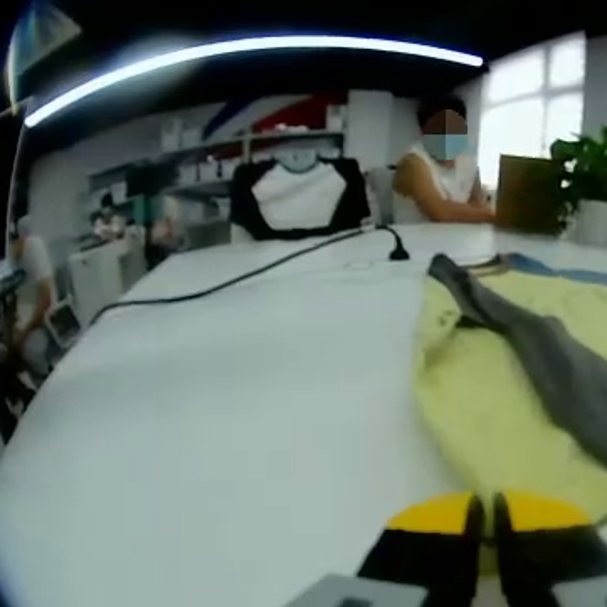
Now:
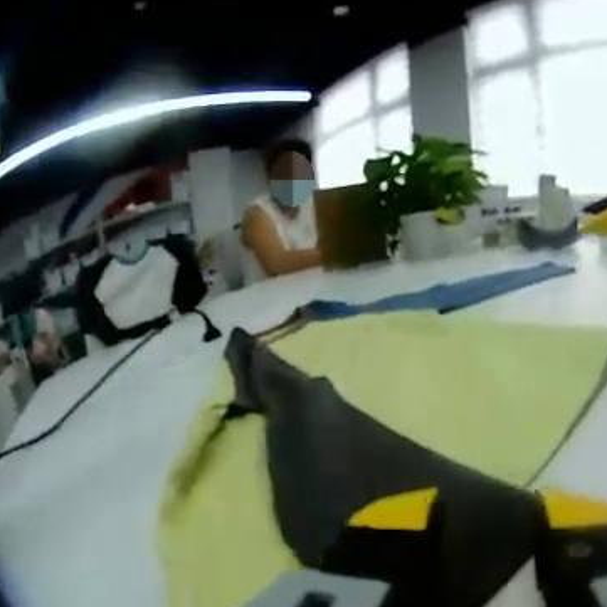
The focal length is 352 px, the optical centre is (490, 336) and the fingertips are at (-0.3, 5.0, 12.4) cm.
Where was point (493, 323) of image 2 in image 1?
out of view
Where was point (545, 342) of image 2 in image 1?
out of view
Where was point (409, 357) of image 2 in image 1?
out of view
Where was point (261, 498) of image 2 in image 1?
[524, 399]
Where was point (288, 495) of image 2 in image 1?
[557, 400]
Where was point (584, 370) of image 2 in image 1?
out of view
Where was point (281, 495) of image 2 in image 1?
[550, 399]
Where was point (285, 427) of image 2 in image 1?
[539, 347]
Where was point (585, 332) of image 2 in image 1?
out of view
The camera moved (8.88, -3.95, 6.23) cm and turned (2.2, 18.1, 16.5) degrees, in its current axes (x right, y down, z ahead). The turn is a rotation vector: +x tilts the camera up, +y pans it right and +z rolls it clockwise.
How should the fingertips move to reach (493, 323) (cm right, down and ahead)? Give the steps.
In image 1: out of view, so can't triangulate
Depth by eye ≈ 35.1 cm
Right of the camera = (x - centre x) × depth / focal length = (493 - 490) × 35.1 / 352 = 0.3 cm
Down from the camera = (y - centre y) × depth / focal length = (323 - 336) × 35.1 / 352 = -1.3 cm
From the fingertips = (right, down, depth) - fingertips = (0.3, -1.3, 35.1) - (-0.3, 5.0, 12.4) = (0.6, -6.3, 22.7) cm
Would closing now pinch that exact spot? no
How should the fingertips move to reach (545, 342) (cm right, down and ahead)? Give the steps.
In image 1: out of view, so can't triangulate
Depth by eye ≈ 29.4 cm
Right of the camera = (x - centre x) × depth / focal length = (545 - 490) × 29.4 / 352 = 4.6 cm
Down from the camera = (y - centre y) × depth / focal length = (342 - 336) × 29.4 / 352 = 0.5 cm
From the fingertips = (right, down, depth) - fingertips = (4.6, 0.5, 29.4) - (-0.3, 5.0, 12.4) = (4.9, -4.5, 17.0) cm
Would closing now pinch that exact spot? no
